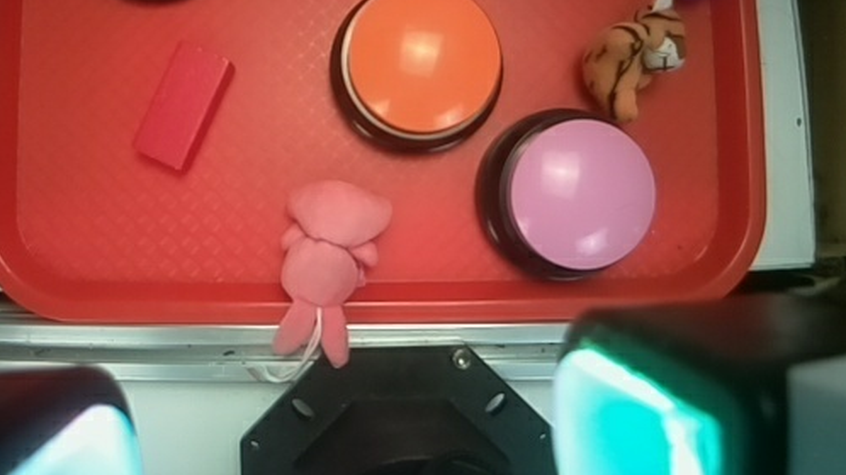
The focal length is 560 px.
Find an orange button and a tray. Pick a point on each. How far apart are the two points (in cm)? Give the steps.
Orange button: at (417, 61), depth ≈ 25.7 cm
Tray: at (39, 241), depth ≈ 28.4 cm
Gap in the image plane ≈ 20.9 cm
Depth gap = 28.4 - 25.7 = 2.7 cm
Distance = √(gap in the image plane² + depth gap²) = √(20.9² + 2.7²) = 21.1 cm
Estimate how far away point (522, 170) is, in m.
0.26
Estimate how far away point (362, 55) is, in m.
0.26
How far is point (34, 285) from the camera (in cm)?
27.3
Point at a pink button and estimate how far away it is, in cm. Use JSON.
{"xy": [578, 189], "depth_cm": 25.7}
